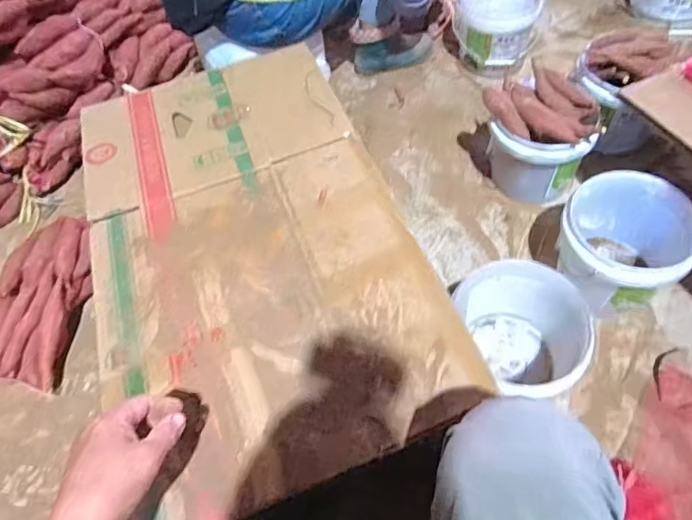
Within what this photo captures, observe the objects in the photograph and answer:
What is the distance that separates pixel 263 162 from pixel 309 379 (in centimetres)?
37.1

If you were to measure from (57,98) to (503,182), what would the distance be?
3.616ft

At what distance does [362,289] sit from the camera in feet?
2.23

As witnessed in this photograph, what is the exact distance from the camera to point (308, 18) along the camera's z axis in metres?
1.08

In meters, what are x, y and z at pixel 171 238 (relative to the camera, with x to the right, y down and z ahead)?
(-0.257, -0.035, 0.770)

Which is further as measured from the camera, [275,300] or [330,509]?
[330,509]

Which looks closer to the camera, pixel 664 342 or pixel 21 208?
pixel 664 342

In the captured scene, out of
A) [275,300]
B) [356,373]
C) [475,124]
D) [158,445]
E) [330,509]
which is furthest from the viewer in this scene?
[475,124]

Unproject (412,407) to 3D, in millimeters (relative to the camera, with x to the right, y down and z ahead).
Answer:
(76, 165, 591)

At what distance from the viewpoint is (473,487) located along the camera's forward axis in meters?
0.35

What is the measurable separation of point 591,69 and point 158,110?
0.88 m

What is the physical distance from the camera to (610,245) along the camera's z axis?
103.2 cm

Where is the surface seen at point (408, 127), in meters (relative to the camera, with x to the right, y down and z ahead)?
(0.165, -0.346, 1.289)

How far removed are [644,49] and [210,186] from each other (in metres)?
0.90

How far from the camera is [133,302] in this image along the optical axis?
0.72m

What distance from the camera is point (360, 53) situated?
1347 millimetres

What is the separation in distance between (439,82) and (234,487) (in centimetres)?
113.5

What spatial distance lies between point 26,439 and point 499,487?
3.087 ft

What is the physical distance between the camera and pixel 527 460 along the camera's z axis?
35.1 centimetres

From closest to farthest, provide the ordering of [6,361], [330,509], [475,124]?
[330,509], [6,361], [475,124]

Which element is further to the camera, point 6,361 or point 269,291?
point 6,361

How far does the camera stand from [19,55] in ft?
3.87

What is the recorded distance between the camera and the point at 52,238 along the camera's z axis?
3.510 feet
